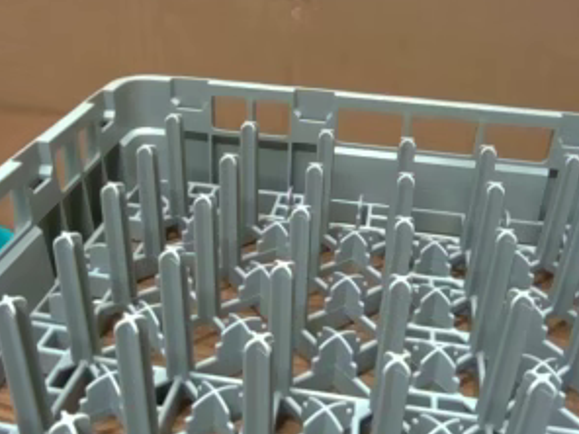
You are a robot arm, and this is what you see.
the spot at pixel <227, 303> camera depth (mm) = 379
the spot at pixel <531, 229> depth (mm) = 459
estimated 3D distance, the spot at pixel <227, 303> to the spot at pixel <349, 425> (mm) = 110
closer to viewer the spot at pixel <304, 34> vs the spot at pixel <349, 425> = spot at pixel <349, 425>
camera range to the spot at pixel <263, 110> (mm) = 487
